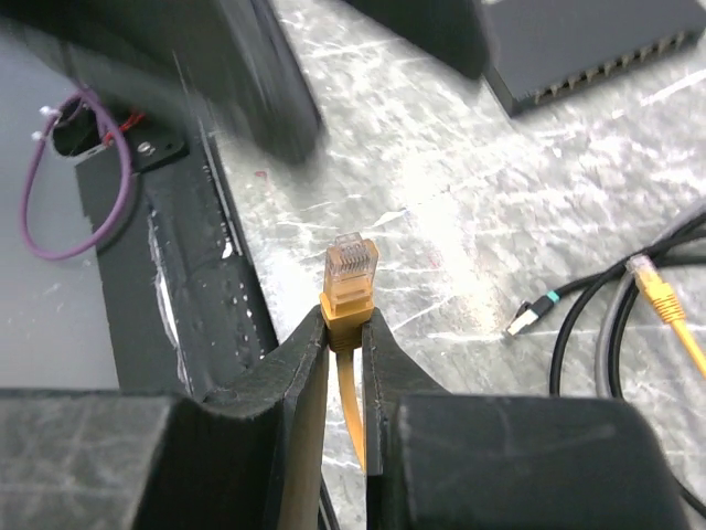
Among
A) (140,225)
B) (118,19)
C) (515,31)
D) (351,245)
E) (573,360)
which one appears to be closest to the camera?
(118,19)

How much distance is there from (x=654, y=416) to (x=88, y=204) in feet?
1.580

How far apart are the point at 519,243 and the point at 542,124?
0.346ft

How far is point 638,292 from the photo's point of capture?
11.00 inches

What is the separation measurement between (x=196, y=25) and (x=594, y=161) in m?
0.327

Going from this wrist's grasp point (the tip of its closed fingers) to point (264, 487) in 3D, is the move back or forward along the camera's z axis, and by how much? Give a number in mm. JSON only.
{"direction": "back", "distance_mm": 87}

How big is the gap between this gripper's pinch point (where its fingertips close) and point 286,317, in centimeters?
19.1

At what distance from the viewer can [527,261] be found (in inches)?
12.20

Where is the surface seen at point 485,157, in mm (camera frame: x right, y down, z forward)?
(99, -84, 345)

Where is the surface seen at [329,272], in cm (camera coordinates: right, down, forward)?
(-0.8, 0.2, 11.0)

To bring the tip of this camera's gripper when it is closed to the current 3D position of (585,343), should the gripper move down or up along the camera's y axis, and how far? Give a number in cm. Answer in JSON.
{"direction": "down", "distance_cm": 3.5}

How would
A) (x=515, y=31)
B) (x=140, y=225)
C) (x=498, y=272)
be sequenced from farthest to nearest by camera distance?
1. (x=140, y=225)
2. (x=515, y=31)
3. (x=498, y=272)

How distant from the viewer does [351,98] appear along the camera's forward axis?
0.393 meters

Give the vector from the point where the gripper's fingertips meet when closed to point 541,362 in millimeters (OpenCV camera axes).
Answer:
(124, 47, 136)

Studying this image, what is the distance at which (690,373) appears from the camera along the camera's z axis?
0.266m

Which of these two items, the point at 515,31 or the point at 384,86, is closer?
the point at 515,31

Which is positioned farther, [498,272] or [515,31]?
[515,31]

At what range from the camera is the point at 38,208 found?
0.417m

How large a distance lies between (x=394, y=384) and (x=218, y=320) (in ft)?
0.936

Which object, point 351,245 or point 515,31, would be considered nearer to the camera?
point 351,245

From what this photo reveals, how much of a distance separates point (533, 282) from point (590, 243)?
5.0cm

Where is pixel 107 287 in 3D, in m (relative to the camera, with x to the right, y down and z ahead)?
(-0.217, 0.021, 0.368)

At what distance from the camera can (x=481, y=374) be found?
29.0 centimetres

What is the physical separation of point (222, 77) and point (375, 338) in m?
0.068

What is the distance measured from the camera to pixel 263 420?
5.4 cm

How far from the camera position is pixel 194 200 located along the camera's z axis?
385 millimetres

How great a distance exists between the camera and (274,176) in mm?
380
